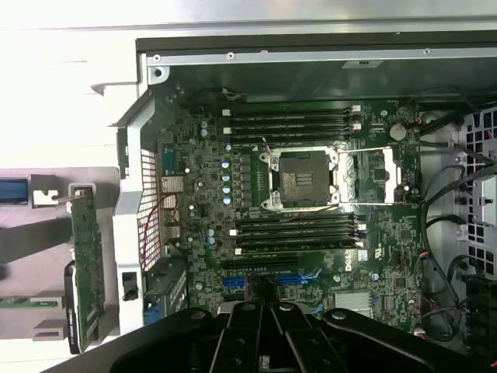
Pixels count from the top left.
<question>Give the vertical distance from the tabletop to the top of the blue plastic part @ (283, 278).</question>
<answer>approx. 1.7 centimetres</answer>
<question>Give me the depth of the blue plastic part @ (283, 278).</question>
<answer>approx. 36.1 centimetres</answer>
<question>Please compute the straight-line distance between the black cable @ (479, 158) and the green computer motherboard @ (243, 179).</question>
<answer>approx. 27.7 centimetres</answer>
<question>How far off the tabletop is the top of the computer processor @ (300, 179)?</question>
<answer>approx. 1.7 centimetres</answer>
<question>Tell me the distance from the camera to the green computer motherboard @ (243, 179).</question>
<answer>approx. 35.5 centimetres</answer>
